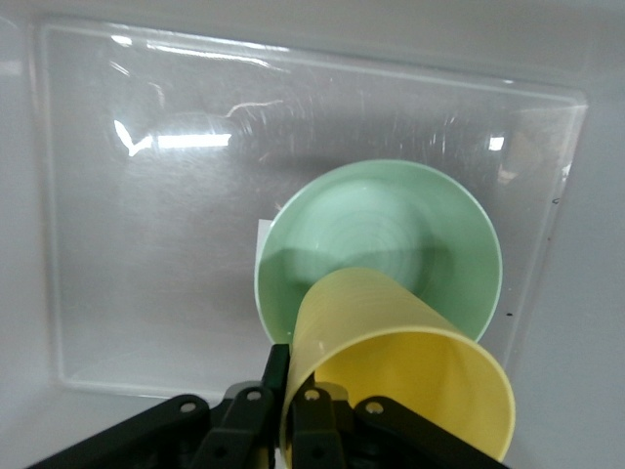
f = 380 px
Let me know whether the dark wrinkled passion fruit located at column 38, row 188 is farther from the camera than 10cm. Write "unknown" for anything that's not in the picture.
unknown
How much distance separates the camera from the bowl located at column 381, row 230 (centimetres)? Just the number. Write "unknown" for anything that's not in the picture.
22.3
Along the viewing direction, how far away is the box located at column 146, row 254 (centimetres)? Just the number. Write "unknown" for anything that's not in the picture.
22.1
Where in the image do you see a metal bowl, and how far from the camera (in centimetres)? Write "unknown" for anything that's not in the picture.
unknown
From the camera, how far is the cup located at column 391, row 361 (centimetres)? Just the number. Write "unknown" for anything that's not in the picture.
19.1
